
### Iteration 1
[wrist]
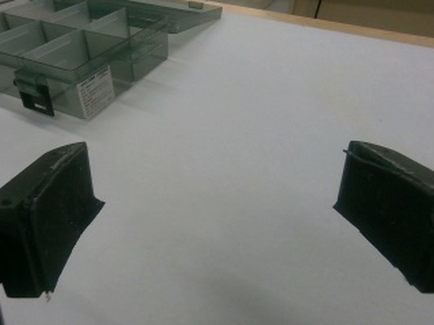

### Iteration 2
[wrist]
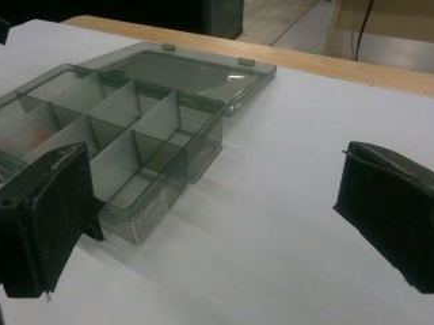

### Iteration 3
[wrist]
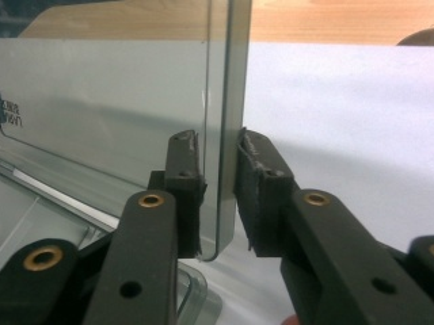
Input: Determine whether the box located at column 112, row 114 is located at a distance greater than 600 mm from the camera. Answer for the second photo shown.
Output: nope
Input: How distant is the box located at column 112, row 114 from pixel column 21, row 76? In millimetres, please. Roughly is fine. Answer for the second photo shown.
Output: 222 mm
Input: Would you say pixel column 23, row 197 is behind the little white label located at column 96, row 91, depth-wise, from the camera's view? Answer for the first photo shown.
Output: nope
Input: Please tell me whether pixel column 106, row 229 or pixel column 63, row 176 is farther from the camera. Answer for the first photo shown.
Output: pixel column 106, row 229
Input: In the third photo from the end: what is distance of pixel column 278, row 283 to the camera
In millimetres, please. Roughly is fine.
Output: 137 mm
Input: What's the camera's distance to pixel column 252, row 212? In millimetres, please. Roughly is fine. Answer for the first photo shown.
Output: 166 mm
